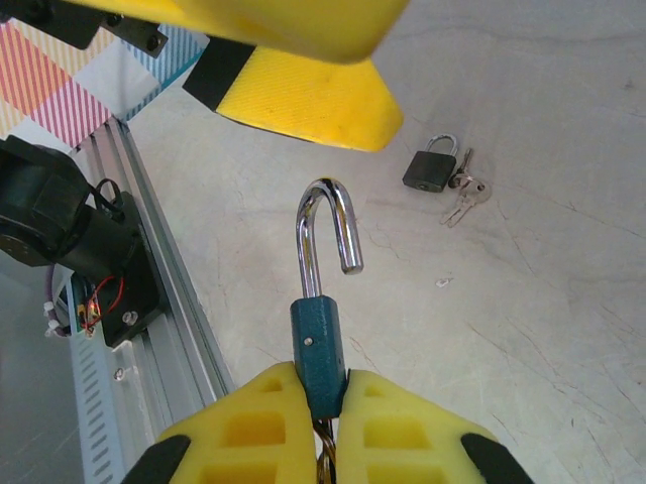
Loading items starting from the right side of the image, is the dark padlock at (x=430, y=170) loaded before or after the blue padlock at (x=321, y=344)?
Before
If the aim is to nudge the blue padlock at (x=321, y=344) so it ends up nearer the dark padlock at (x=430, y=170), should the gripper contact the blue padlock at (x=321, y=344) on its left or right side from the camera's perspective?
Left
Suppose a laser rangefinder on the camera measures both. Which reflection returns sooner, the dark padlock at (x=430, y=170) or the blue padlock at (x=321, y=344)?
The blue padlock
